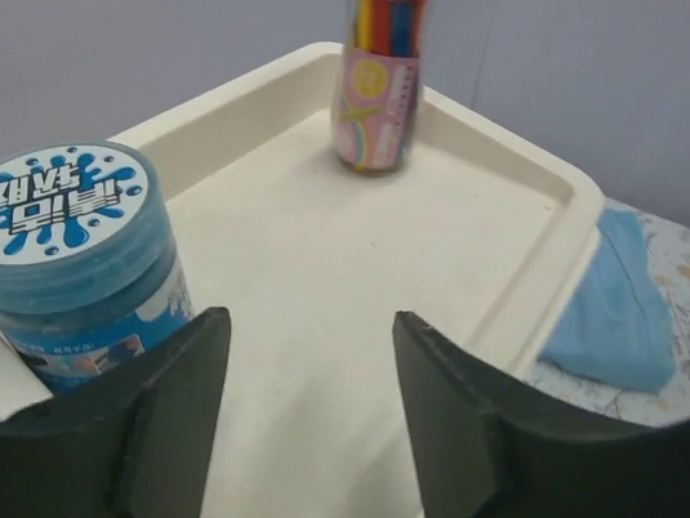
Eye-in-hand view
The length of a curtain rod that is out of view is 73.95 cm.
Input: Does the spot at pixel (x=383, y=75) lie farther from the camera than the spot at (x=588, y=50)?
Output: No.
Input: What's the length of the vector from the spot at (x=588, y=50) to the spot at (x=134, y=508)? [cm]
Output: Approx. 73.5cm.
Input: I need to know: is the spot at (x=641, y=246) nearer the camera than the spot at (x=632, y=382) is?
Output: No.
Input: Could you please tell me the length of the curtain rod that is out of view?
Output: The curtain rod is 73.95 cm long.
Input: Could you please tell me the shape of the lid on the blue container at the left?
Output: Round and flat
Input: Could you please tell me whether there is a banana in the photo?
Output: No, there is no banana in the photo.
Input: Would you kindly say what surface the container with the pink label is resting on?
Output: It is resting on a cream-coloured tray with raised edges.
